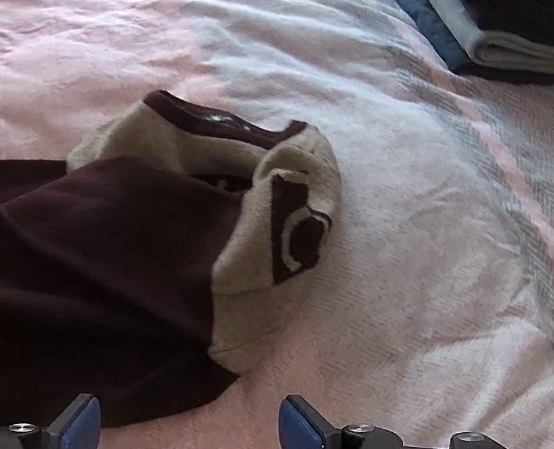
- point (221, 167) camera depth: 47 centimeters
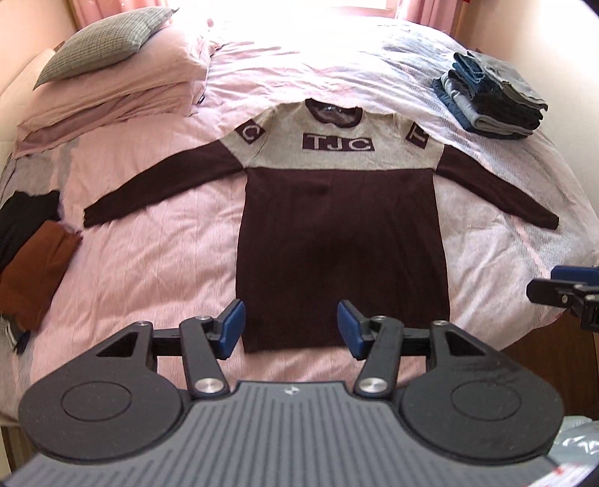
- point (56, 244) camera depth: 45 centimeters
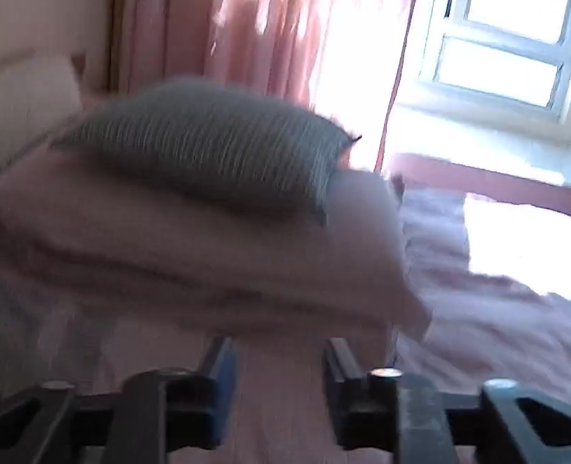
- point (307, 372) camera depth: 71 centimeters
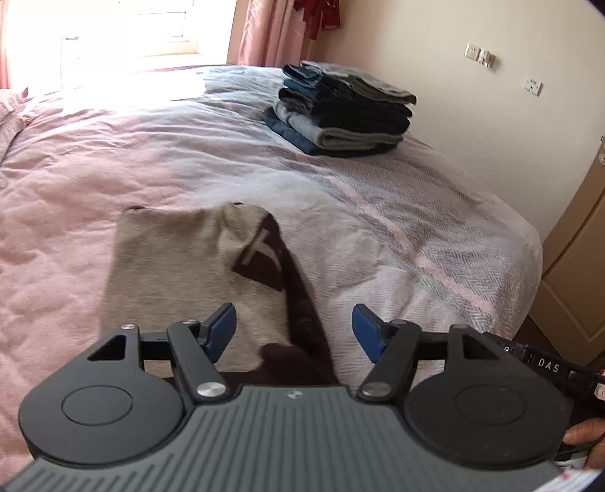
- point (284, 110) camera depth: 68 centimeters
